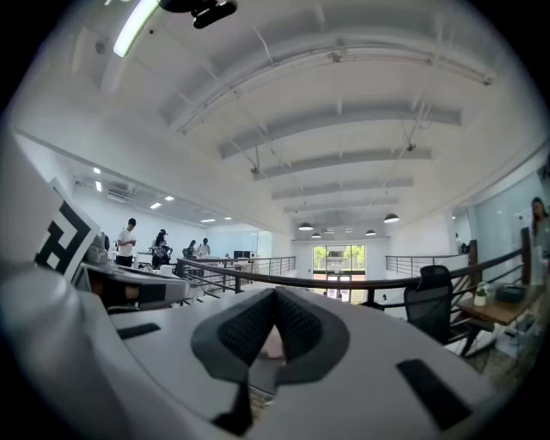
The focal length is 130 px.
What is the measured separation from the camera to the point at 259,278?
132.5 centimetres

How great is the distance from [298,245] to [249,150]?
5087 millimetres

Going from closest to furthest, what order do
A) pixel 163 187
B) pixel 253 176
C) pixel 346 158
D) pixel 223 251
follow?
pixel 163 187 → pixel 346 158 → pixel 253 176 → pixel 223 251

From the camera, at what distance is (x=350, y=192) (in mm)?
4707

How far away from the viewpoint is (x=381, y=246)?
561.8 centimetres

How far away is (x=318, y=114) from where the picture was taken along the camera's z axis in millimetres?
2007

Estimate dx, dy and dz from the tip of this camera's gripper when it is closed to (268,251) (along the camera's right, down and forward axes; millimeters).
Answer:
(-336, 1277, 5613)

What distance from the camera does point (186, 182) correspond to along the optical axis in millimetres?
2302

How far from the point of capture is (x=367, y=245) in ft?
19.371

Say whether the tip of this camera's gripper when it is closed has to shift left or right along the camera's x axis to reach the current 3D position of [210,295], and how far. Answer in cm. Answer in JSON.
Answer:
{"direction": "left", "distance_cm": 94.3}

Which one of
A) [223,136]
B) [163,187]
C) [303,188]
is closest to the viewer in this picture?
[163,187]

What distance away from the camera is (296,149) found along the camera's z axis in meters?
3.086

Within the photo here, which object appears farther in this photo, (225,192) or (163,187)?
(225,192)

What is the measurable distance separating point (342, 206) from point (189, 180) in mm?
5739

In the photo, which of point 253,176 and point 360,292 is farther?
point 360,292

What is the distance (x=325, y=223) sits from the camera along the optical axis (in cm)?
655.6

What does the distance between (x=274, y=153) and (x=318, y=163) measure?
1.553m

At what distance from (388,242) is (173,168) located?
8800 millimetres

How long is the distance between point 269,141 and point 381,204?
210.02 inches

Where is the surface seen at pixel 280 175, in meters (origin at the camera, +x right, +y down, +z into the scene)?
(0.147, -1.550, 4.236)

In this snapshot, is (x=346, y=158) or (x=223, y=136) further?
(x=346, y=158)

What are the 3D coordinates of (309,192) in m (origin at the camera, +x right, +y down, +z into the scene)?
(1.323, -1.168, 4.965)

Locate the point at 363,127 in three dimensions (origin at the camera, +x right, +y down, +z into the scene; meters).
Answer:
(1.863, -2.022, 2.119)

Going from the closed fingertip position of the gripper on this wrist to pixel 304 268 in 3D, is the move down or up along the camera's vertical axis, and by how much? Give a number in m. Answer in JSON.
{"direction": "down", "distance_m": 2.354}

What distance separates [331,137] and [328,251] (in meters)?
5.186

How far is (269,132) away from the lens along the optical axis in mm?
2463

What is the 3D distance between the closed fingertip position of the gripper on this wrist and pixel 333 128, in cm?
286.7
